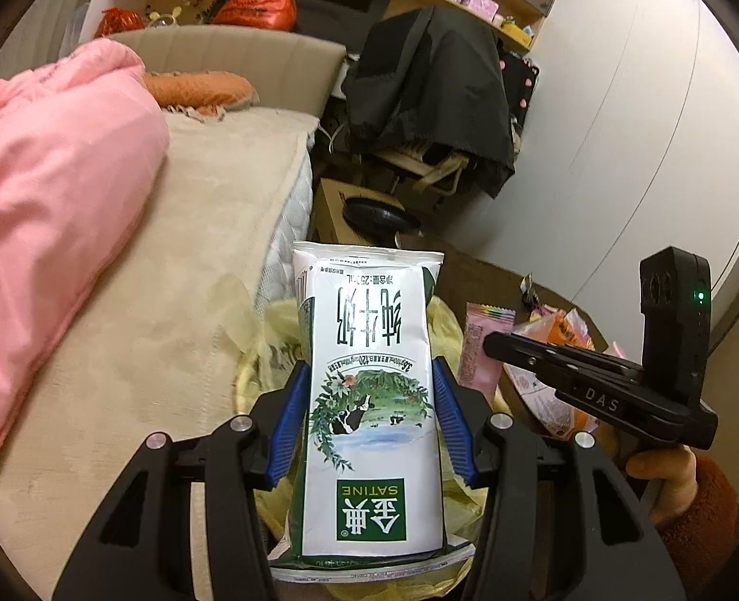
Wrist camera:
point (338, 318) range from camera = 124 mm
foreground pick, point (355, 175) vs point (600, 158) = point (600, 158)
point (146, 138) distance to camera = 210 mm
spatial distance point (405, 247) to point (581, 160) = 1000 mm
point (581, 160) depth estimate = 841 mm
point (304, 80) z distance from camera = 878 mm
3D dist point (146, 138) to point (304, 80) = 946 mm
